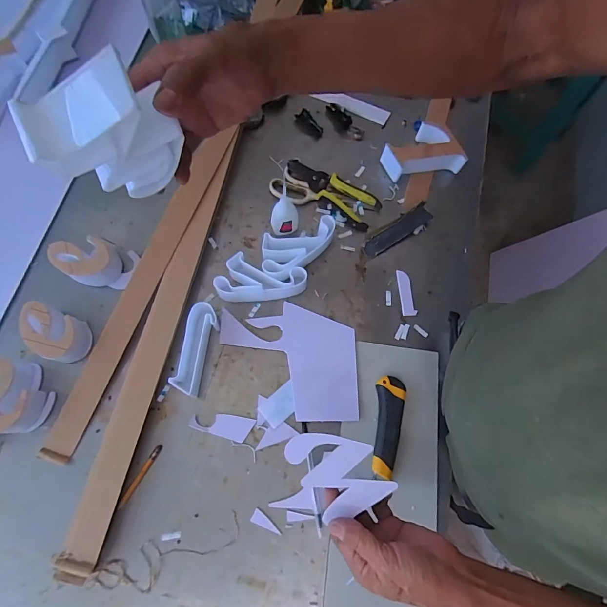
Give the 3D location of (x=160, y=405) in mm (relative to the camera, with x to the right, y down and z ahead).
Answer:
(-205, 146, 518)

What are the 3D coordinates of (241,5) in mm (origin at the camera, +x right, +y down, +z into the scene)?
(-126, -603, 732)

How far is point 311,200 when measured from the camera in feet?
2.066

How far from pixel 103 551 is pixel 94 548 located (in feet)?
0.067

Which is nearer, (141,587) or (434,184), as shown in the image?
(141,587)

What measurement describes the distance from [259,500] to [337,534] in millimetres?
155

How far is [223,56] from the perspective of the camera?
0.268 metres

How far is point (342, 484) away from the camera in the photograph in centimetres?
38.5

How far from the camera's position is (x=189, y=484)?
0.485 m

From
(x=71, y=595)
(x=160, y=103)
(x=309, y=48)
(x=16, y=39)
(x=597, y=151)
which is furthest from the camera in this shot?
(x=597, y=151)

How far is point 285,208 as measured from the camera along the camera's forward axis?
1.861ft

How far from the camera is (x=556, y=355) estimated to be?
264mm

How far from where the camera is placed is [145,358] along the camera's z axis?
53.7 cm

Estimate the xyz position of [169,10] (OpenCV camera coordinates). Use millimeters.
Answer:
(-219, -478, 592)

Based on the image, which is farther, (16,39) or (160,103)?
(16,39)

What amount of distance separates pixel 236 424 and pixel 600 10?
1.765 feet

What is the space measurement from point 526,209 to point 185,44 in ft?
5.907

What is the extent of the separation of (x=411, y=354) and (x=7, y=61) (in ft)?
2.814

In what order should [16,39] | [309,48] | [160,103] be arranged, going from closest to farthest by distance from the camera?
[160,103], [309,48], [16,39]

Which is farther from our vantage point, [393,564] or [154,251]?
[154,251]

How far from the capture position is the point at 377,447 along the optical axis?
493 millimetres

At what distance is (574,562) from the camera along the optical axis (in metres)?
0.291

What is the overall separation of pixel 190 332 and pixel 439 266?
0.414 meters
